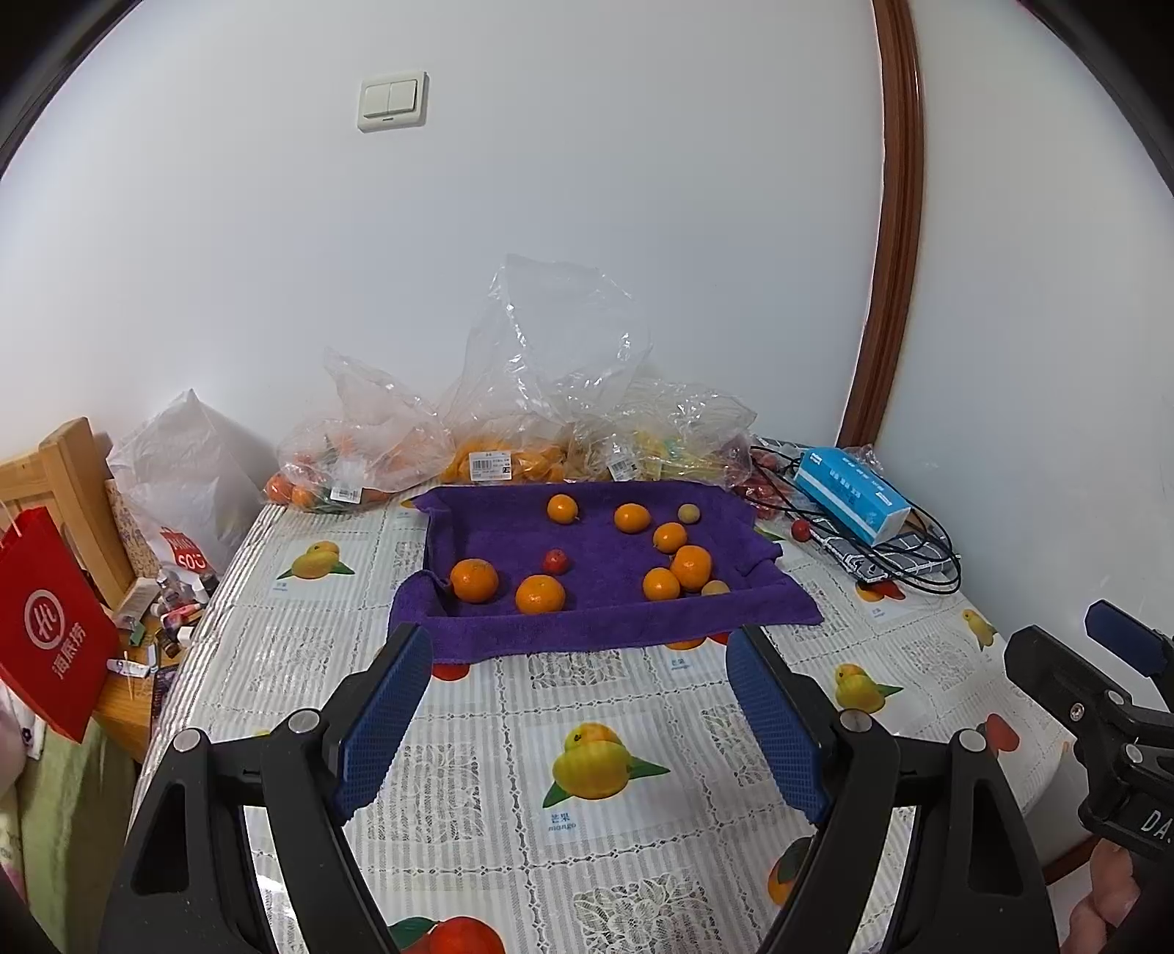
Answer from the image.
Which way in the image would the blue tissue pack seen at (833, 478) need to slide to cover the big orange seen at (475, 577), left or right? left
If the small red fruit seen at (556, 561) were moved to the other side of the blue tissue pack seen at (833, 478), which way would it travel in the picture, left or right? right
